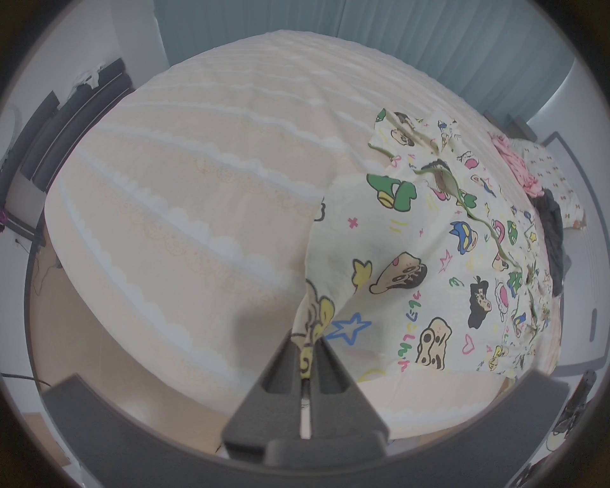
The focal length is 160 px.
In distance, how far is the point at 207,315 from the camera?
0.336 feet

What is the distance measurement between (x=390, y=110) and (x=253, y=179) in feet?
0.907

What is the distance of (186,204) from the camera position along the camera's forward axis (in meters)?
0.125

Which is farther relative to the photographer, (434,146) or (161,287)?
(434,146)

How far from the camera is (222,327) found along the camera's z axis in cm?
10.1

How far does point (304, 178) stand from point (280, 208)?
0.040 metres

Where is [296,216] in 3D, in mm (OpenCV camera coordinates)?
(-6, -22, 133)

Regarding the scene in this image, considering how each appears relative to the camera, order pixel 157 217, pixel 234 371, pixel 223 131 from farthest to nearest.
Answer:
pixel 223 131, pixel 157 217, pixel 234 371

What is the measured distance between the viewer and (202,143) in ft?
0.490

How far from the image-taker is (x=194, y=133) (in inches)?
6.05

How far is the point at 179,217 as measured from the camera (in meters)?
0.121

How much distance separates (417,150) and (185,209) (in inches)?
11.29

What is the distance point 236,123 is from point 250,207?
0.127m

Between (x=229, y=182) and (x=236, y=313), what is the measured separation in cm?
11.1

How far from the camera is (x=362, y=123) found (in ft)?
0.616

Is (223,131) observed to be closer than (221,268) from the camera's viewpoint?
No

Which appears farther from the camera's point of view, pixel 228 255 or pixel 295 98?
pixel 295 98

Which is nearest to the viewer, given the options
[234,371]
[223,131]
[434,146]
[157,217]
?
[234,371]

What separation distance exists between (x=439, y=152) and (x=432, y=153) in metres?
0.017

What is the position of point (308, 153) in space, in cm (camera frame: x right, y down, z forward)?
(0.5, -9.5, 15.9)

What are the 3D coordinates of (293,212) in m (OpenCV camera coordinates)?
(-0.009, -0.026, 0.134)

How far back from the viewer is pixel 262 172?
144 mm

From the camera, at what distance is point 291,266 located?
119 mm
